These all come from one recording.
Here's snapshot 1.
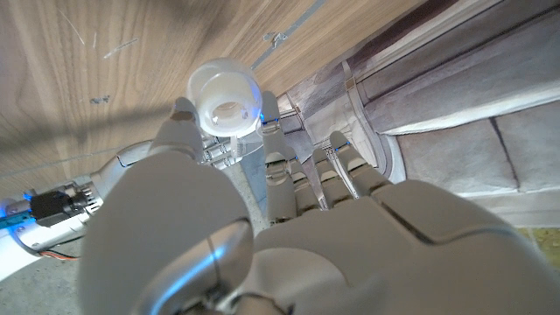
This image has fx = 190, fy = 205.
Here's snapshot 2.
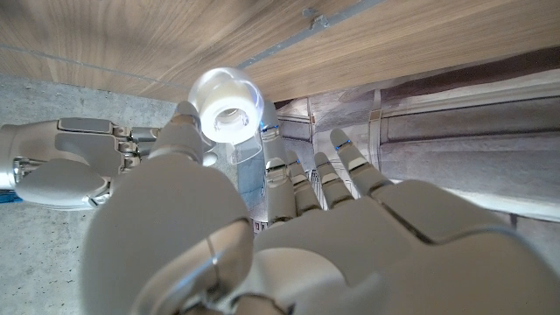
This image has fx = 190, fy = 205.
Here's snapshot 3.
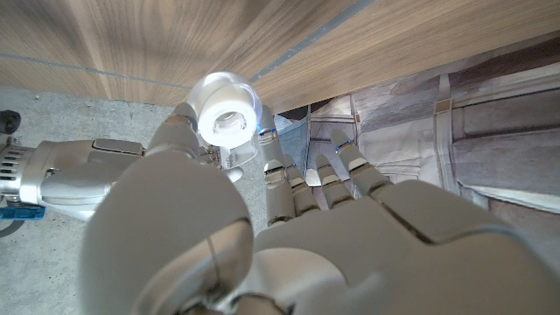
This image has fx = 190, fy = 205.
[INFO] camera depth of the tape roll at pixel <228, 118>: 6 inches.
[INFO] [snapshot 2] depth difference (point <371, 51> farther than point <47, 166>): 5 inches.
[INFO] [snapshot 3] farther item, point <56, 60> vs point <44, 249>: Point <44, 249>.
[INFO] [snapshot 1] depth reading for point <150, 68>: 9 inches.
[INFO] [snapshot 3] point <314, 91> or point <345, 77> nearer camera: Point <345, 77>.
